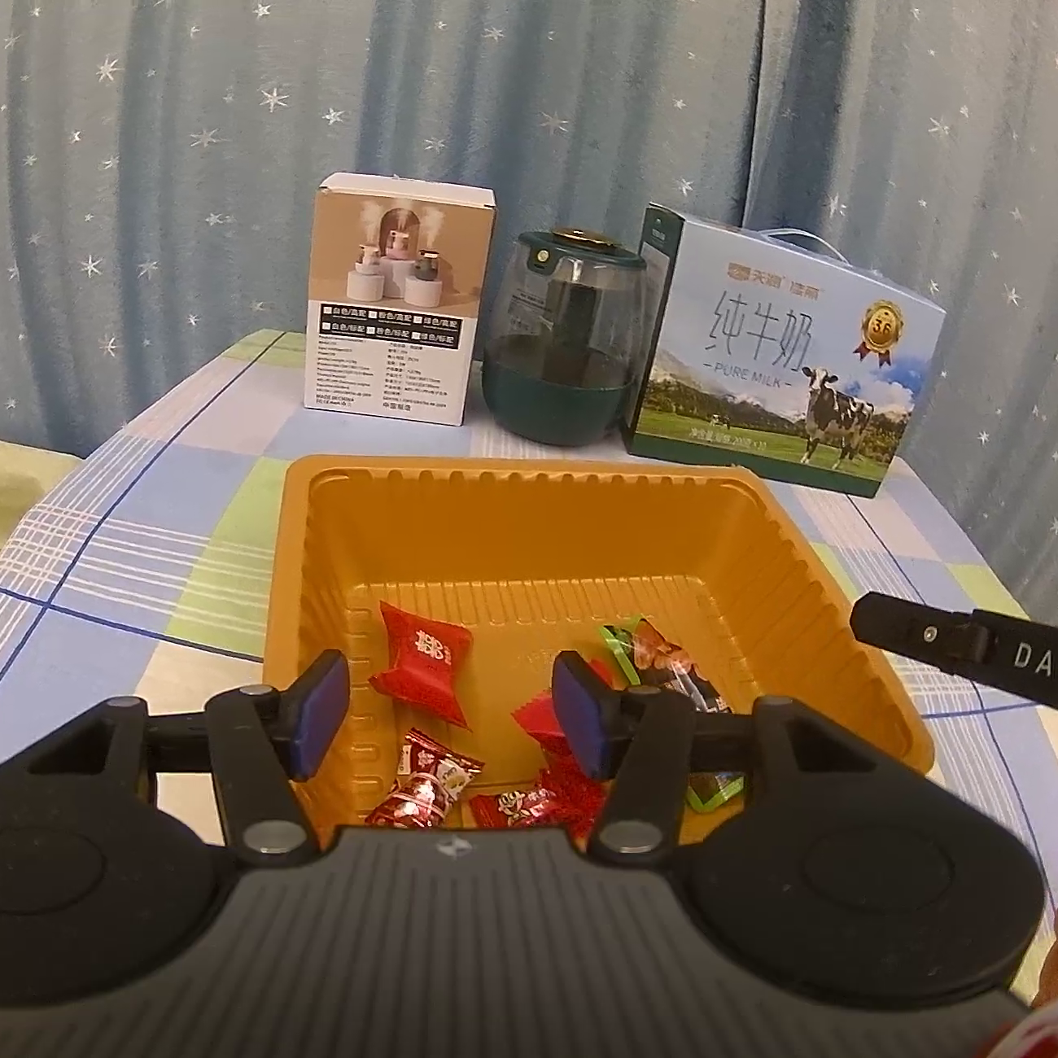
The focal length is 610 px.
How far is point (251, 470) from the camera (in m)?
0.407
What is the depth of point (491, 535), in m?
0.326
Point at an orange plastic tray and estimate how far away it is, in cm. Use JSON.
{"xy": [534, 556], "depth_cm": 33.6}
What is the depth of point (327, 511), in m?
0.299
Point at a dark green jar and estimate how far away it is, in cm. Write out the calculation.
Pixel: (561, 358)
Endpoints: (490, 321), (643, 355)
Apparent span = sqrt((643 - 490)^2 + (355 - 321)^2) = 157 px
True span: about 12.4 cm
Distance = focal length * true span / apparent span = 610 * 12.4 / 157 = 48.2 cm
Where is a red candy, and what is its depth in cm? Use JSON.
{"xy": [426, 648], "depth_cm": 26.2}
